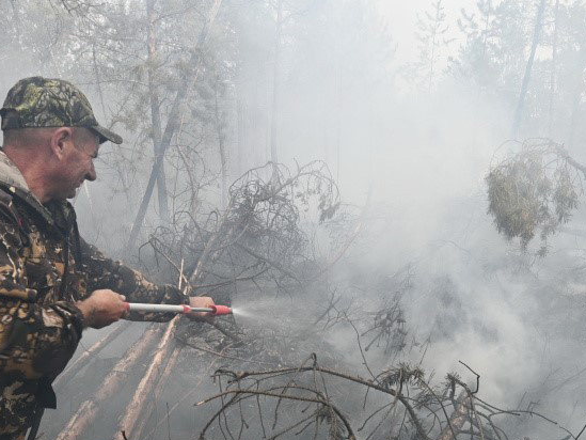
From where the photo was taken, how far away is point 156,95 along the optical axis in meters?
12.8

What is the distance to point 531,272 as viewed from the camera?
10274 millimetres

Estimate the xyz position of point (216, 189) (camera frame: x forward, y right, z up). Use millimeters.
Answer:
(25902, -3991, 1447)

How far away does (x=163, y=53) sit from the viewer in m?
17.7

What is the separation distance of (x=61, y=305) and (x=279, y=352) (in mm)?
5469

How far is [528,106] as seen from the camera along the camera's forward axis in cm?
3503

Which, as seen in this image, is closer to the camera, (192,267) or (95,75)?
(192,267)

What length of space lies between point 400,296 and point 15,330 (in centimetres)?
773

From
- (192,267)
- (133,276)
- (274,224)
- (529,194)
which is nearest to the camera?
(133,276)

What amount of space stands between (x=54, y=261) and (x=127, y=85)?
38.7ft

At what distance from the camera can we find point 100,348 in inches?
284

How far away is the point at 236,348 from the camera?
6.70 m

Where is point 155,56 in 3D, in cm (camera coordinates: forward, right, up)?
(1315, -354, 412)

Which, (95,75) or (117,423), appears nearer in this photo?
(117,423)

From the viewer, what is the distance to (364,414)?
6.17 m

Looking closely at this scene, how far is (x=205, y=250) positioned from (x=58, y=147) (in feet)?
19.4

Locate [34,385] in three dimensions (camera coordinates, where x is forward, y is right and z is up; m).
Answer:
(2.39, -1.30, -0.83)

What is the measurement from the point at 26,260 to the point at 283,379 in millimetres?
4742

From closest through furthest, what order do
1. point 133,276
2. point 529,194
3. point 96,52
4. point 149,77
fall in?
point 133,276
point 529,194
point 149,77
point 96,52

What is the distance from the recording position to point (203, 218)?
1693 centimetres

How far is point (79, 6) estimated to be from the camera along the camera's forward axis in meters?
7.40

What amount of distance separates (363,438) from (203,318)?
3.31m

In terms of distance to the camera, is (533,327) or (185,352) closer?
(185,352)
